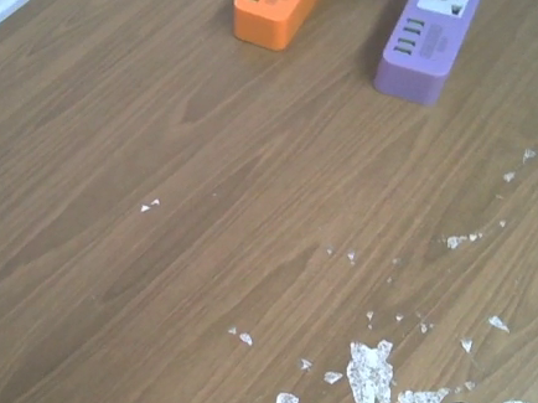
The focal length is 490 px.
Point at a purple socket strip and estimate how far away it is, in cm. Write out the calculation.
Location: (420, 52)
Edges: (403, 11), (463, 37)
Apparent size = sqrt((463 - 403)^2 + (37 - 11)^2) = 65 px
Actual size ≈ 4.9 cm
Distance from the camera = focal length * actual size / apparent size = 490 * 4.9 / 65 = 36.9 cm
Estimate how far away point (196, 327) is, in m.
0.322
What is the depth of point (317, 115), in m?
0.378
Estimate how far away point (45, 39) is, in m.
0.448
